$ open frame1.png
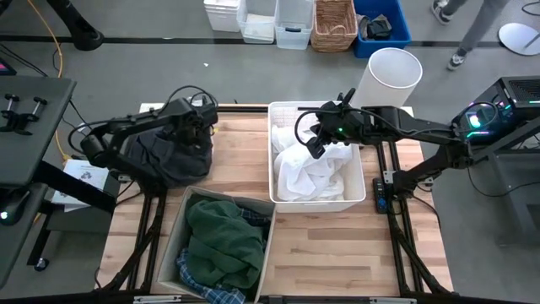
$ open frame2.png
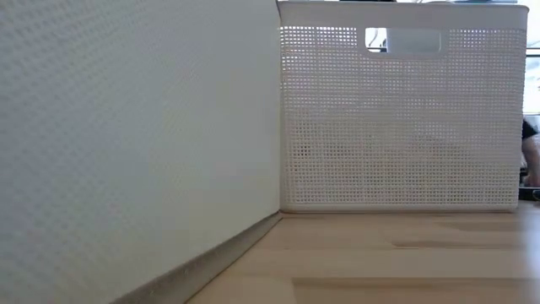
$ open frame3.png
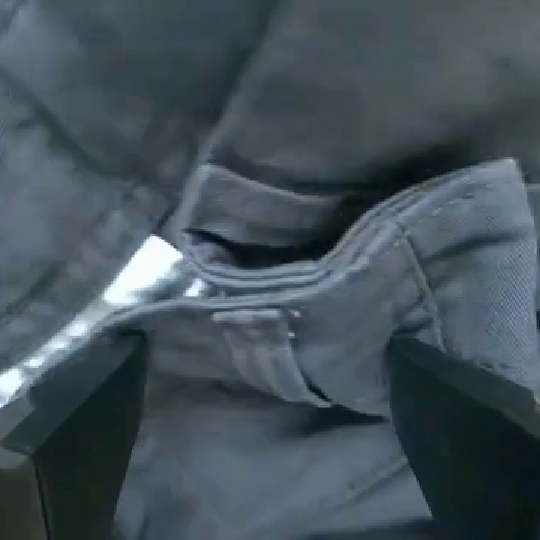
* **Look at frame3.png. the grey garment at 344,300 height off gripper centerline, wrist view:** Up: 0.017 m
